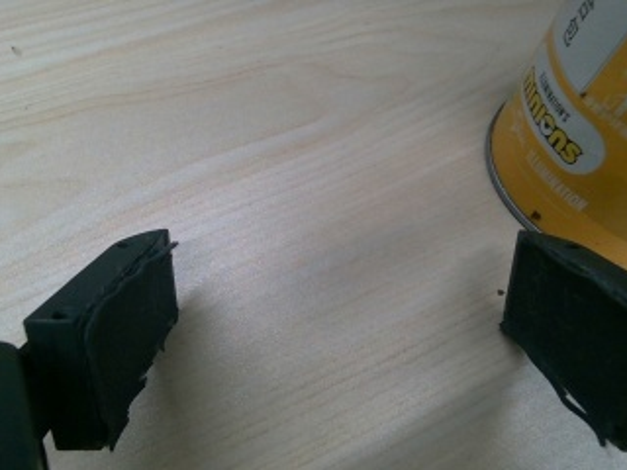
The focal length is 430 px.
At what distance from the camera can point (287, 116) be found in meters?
0.137

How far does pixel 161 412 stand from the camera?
0.096 metres

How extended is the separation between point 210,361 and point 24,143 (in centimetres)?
9.3

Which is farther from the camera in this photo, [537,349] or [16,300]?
[16,300]

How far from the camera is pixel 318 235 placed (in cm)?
11.7

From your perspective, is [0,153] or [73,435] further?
[0,153]

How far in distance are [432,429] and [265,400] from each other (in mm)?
38

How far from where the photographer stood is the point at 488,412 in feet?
0.319

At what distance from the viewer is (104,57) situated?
0.149 m

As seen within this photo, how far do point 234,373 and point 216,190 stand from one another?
52 mm

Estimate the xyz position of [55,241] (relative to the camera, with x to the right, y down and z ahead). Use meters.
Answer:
(-0.071, 0.002, 0.115)

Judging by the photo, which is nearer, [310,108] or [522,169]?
[522,169]

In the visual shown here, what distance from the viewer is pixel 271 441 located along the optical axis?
0.307 ft

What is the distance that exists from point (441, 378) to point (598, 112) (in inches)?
2.61

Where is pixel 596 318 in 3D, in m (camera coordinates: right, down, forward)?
(0.046, 0.013, 0.069)

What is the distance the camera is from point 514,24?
0.159 meters

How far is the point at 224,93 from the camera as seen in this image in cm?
14.2
